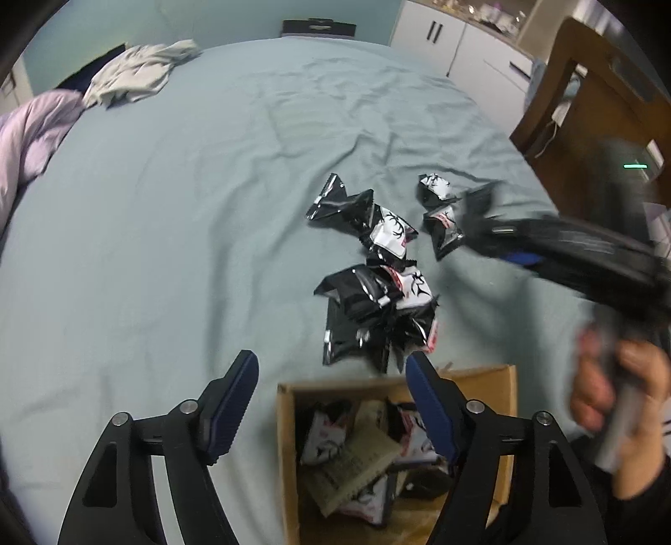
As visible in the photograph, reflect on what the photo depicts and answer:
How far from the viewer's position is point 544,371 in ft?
0.788

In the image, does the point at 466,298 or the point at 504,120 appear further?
the point at 504,120

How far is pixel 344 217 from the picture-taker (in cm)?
24.6

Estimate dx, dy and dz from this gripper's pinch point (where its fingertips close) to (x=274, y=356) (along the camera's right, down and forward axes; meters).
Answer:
(-0.049, 0.024, 0.074)

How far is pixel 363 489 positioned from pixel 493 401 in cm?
12.5

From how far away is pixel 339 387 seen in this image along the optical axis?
5.43 inches

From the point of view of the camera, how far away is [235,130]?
0.970 feet

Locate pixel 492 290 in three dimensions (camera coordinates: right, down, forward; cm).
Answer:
(18.9, 0.5, 26.7)

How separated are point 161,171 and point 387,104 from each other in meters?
0.388

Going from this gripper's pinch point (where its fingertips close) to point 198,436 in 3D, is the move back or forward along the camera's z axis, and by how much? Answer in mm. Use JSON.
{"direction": "back", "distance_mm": 69}

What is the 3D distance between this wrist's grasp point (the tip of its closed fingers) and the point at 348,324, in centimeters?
6.7

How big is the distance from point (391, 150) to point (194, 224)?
269 mm

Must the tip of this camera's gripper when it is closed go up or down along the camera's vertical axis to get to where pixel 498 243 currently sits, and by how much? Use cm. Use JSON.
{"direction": "up", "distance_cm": 6.3}

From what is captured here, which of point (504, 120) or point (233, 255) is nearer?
point (233, 255)

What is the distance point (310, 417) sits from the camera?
6.23 inches

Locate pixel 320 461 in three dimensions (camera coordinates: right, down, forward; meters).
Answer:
(-0.009, 0.121, 0.148)

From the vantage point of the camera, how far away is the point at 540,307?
0.272 metres

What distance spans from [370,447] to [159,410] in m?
0.178

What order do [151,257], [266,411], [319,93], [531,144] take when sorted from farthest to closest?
[531,144]
[319,93]
[151,257]
[266,411]

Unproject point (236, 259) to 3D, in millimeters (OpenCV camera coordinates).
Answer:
(-90, -25, 228)

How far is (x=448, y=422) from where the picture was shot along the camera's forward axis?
2.66 inches

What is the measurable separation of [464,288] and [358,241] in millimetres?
130

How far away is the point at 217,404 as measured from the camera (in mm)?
73

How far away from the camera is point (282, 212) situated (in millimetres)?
255

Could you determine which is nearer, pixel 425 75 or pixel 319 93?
pixel 319 93

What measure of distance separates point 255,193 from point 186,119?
222 mm

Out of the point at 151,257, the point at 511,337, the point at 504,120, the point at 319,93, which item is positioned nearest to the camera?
the point at 151,257
